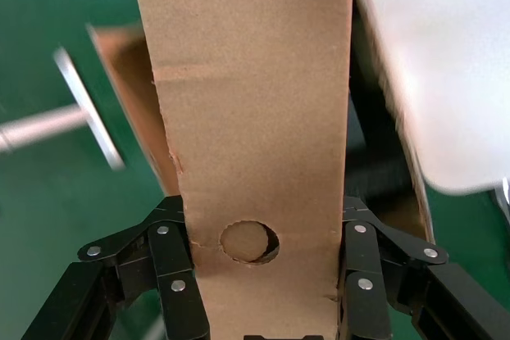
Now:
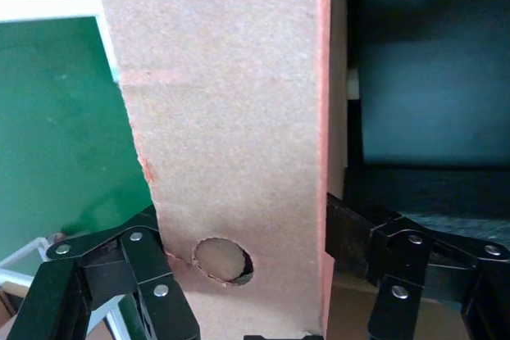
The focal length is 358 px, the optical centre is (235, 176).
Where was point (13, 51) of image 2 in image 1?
[22, 164]
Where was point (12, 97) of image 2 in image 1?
[27, 202]
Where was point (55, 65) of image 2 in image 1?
[58, 166]
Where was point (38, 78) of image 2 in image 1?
[45, 180]
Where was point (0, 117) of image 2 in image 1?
[19, 221]
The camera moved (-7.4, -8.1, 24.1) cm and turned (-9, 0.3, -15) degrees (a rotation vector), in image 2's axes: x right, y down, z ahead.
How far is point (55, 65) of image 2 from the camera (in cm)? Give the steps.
Same point in image 1: (58, 166)
Lens distortion: small
With the camera's turn undone = (58, 166) rotated by (9, -0.3, 15) degrees = (67, 62)
Parallax in x = 67 - 55 = 12 px
Pixels from centre = 67 - 235 = -168 px
Depth = (focal length * move right - pixels from centre * move ahead) / parallax = (358 * (-7.4) - (-168) * 24.1) / 12 = (-2649.2 - (-4048.8)) / 12 = 1399.6 / 12 = 116.6 cm
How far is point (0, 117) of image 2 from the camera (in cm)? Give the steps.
Same point in image 1: (19, 221)
Lens distortion: small
With the camera's turn undone = (19, 221) rotated by (9, -0.3, 15) degrees = (18, 107)
Parallax in x = 18 - 0 = 18 px
Pixels from centre = 18 - 235 = -217 px
Depth = (focal length * move right - pixels from centre * move ahead) / parallax = (358 * (-7.4) - (-217) * 24.1) / 18 = (-2649.2 - (-5229.7)) / 18 = 2580.5 / 18 = 143.4 cm
